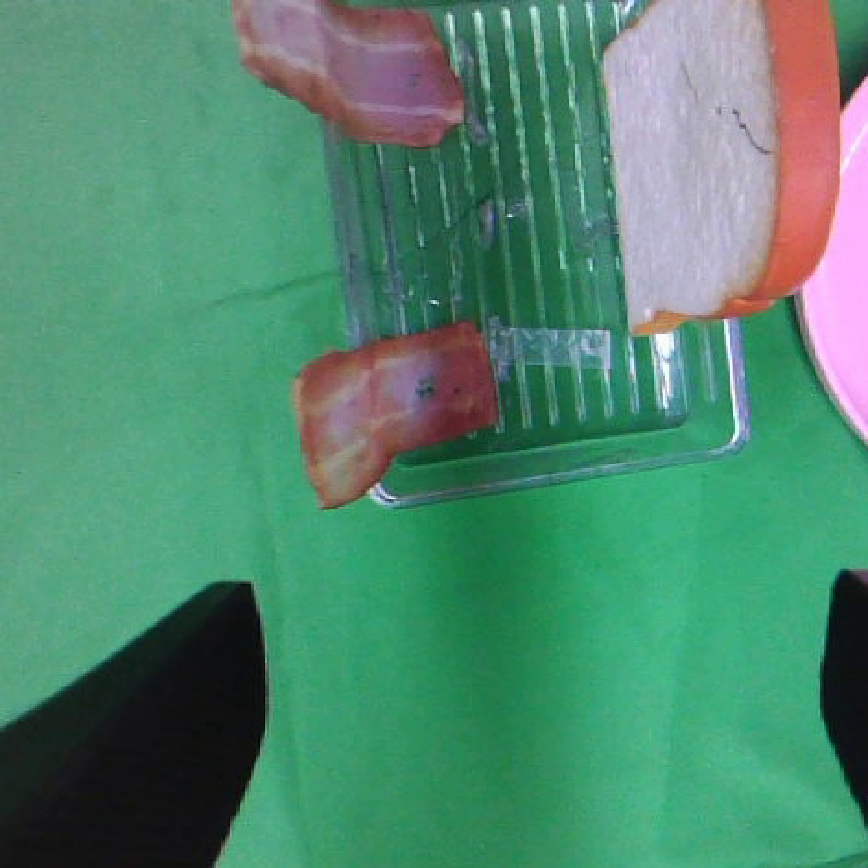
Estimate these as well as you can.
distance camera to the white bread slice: 254 mm.
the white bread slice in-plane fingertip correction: Right: 53 mm, up: 64 mm.
